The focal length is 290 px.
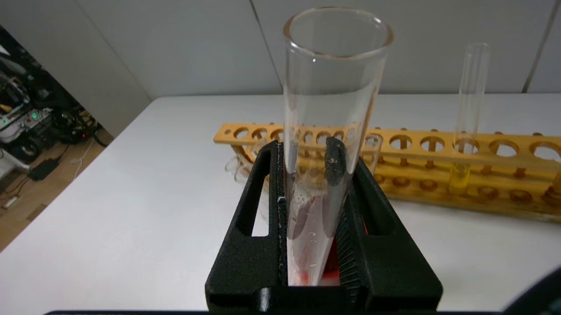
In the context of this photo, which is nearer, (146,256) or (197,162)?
(146,256)

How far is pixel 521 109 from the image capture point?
15.50 inches

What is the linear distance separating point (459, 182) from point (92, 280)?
1.611 feet

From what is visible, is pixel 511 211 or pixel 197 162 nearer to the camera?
pixel 511 211

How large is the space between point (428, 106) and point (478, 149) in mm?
202

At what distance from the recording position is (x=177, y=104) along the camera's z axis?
721 millimetres

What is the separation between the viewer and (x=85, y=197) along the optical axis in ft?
1.81

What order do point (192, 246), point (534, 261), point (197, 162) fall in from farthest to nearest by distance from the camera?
1. point (197, 162)
2. point (192, 246)
3. point (534, 261)

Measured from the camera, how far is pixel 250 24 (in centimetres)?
50.9

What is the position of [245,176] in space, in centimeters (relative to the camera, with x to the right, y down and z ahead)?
(-5.9, 2.4, 45.5)

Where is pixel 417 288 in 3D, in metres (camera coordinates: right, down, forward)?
(0.033, 0.032, 0.070)

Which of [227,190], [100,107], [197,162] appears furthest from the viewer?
[100,107]

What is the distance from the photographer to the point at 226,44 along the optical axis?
1.850 ft

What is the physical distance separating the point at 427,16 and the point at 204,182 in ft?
1.37

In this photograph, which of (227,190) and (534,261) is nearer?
(534,261)

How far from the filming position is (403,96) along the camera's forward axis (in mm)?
485

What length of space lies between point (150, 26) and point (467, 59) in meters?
0.60

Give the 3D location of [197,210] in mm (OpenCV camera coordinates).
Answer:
(-132, 77, 443)

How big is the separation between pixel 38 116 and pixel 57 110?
0.24m

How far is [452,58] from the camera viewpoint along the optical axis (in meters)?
0.42

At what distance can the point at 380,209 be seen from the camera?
0.10 m

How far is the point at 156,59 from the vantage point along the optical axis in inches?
26.42

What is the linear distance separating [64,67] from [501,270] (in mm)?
1121
